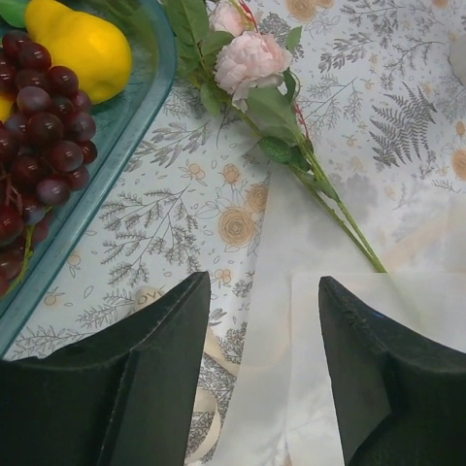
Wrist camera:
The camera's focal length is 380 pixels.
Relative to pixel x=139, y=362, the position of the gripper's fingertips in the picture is higher.
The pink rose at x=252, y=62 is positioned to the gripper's left.
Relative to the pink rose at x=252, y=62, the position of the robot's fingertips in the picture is lower.
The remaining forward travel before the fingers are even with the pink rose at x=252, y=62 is 9.8 inches.
